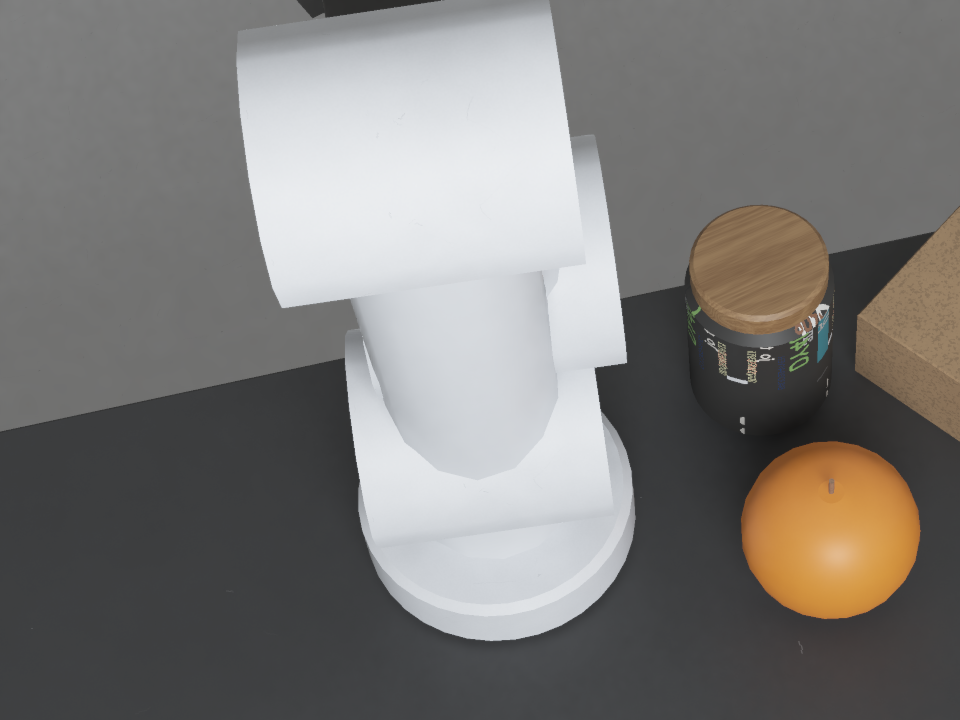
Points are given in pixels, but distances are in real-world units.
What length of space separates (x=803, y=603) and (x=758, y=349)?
0.116 meters

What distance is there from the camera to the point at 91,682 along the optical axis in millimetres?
1221

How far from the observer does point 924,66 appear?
2.248m

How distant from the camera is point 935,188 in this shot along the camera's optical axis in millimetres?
2183

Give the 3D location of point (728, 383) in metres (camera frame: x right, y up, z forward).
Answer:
(0.116, -0.011, 1.211)

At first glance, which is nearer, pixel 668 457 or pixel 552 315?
pixel 552 315

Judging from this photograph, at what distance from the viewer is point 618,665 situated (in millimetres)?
1199

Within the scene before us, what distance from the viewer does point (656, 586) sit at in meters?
1.217

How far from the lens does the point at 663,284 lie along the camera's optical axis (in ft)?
7.092

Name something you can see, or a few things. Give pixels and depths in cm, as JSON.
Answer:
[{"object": "jar", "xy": [759, 319], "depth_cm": 116.0}]

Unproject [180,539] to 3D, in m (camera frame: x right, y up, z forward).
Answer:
(-0.145, -0.087, 1.255)

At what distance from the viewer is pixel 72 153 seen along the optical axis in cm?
229.3

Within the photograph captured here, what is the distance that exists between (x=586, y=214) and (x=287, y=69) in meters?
0.222

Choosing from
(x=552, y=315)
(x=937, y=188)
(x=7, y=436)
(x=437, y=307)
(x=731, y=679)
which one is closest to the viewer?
(x=437, y=307)

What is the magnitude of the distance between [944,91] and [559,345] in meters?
1.237

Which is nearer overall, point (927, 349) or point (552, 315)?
point (552, 315)

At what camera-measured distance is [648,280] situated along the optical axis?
2165mm
